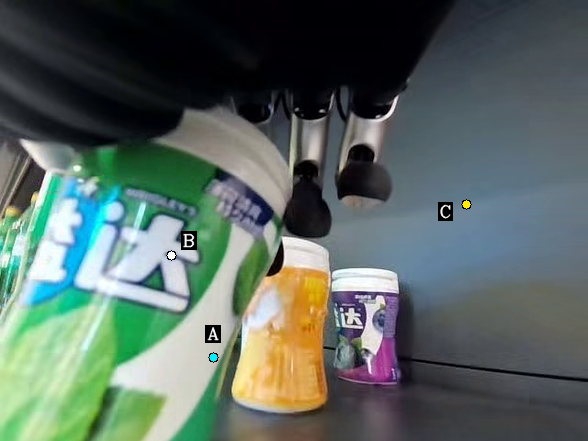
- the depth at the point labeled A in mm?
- roughly 61 mm
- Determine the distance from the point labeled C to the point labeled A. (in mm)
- roughly 272 mm
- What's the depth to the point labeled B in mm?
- roughly 57 mm
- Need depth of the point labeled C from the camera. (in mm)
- roughly 259 mm
